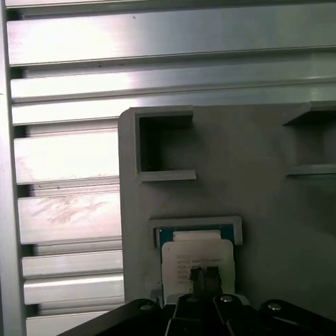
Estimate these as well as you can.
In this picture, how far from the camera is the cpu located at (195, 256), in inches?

Roughly 6.4 inches

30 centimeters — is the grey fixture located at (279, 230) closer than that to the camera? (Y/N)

Y

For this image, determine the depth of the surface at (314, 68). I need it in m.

Roughly 0.186 meters

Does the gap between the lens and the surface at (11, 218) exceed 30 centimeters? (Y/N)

N

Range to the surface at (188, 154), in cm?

Roughly 18.2 centimeters

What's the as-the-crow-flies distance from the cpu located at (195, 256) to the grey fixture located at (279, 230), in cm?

Roughly 6.0 centimeters

